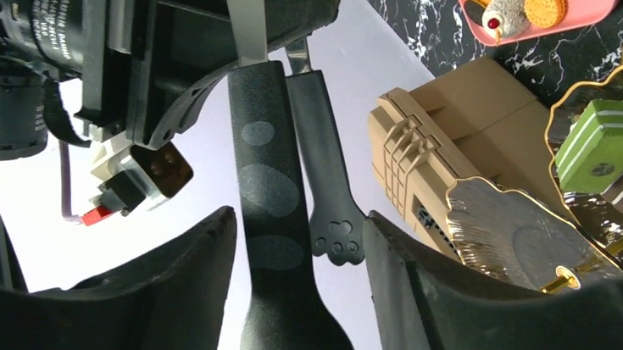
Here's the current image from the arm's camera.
### Would pushing the green pastry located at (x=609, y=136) toward the gripper mean moving it rightward in the camera's view?
No

### Moving sideways at a steady speed, the green pastry would exit the picture slowest by heading which way, right or left?
Left

